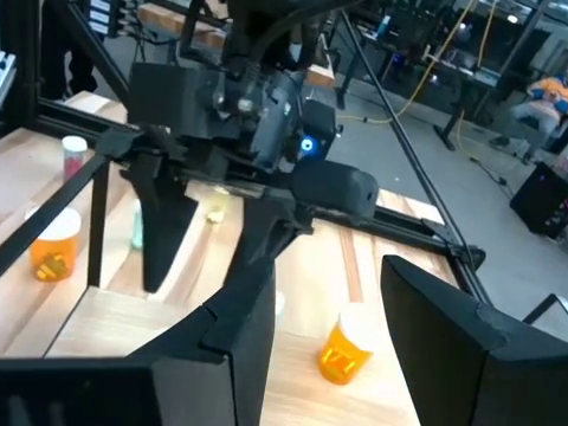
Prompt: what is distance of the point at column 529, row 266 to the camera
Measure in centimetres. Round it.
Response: Around 252 centimetres.

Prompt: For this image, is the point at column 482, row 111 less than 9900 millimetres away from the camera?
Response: yes

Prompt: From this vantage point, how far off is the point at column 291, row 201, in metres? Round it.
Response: Close to 0.22 metres.

